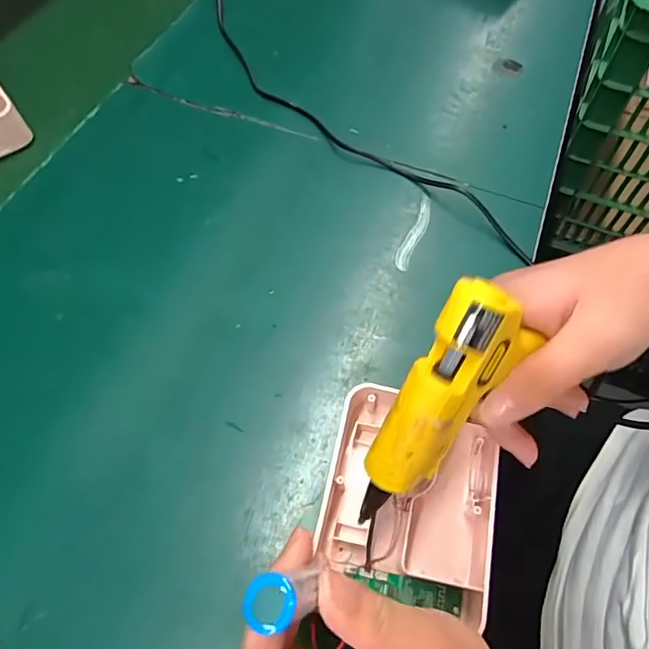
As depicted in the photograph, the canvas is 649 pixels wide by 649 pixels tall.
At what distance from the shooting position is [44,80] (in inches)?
25.85

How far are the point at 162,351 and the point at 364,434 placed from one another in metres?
0.167

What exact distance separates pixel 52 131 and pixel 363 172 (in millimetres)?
453

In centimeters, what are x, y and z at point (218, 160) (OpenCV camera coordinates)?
(-9.6, -15.3, 46.3)

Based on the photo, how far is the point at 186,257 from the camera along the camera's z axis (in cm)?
41.7

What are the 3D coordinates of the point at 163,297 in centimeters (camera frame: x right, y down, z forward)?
(-12.4, -2.3, 40.5)

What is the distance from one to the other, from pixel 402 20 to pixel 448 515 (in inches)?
20.31

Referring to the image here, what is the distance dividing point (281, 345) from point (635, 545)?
0.304m

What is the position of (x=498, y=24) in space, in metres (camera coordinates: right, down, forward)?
(0.205, -0.355, 0.545)

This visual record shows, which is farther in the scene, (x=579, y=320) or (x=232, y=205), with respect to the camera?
(x=232, y=205)

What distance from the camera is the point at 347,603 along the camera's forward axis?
21.3 cm

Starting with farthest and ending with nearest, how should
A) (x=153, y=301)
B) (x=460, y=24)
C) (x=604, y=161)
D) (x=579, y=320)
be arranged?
(x=604, y=161) → (x=460, y=24) → (x=153, y=301) → (x=579, y=320)

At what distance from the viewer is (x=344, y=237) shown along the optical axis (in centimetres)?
42.6

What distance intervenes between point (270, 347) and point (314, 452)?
8.5 centimetres

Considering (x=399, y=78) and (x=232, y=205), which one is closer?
(x=232, y=205)

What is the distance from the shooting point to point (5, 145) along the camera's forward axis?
0.484m

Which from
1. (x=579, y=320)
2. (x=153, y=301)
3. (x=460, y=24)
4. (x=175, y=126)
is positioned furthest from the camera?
(x=460, y=24)

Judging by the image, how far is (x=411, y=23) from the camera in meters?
0.536

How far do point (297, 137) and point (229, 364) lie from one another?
0.769ft

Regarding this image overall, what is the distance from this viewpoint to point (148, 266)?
0.415 m

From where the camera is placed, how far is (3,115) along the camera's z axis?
46.2cm

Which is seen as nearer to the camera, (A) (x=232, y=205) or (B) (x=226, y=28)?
(A) (x=232, y=205)

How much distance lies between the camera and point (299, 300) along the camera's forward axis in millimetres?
399
